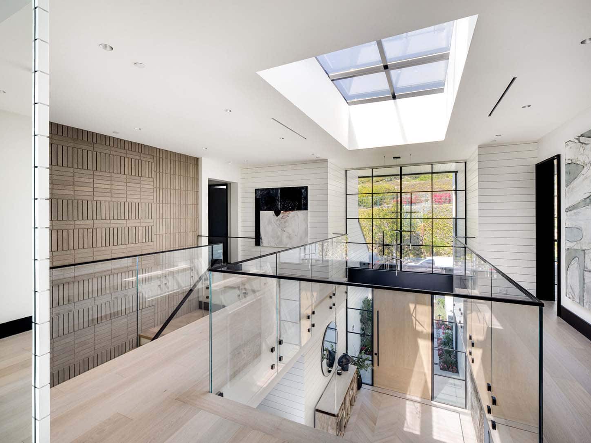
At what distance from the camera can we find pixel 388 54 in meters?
4.67

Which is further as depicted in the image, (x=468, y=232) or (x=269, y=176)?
(x=269, y=176)

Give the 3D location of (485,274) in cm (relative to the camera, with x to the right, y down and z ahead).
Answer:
(224, 62, 362)

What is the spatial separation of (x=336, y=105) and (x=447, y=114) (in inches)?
80.3

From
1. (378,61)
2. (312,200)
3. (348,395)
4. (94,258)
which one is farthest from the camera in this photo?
(312,200)

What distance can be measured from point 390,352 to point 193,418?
1.62 m

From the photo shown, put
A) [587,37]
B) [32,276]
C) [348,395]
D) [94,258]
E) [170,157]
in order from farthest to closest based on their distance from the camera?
[170,157]
[94,258]
[348,395]
[587,37]
[32,276]

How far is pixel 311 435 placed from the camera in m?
2.19

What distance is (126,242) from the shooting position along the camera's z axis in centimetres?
627

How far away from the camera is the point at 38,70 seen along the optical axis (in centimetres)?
138

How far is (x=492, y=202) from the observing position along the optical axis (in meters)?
6.67

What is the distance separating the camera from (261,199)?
368 inches

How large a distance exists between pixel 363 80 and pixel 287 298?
178 inches

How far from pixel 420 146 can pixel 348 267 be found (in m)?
3.22

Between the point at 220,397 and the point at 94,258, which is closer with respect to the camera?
the point at 220,397

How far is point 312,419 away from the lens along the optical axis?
6743 millimetres

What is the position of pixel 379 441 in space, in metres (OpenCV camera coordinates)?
(1.20, 3.15, 4.38)

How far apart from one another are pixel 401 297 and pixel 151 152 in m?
6.46

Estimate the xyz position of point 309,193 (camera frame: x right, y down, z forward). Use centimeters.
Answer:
(38, -79, 869)

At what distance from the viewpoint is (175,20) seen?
2513 millimetres

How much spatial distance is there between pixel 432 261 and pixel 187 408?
5.89 m

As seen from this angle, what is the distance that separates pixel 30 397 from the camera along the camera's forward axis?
141 cm
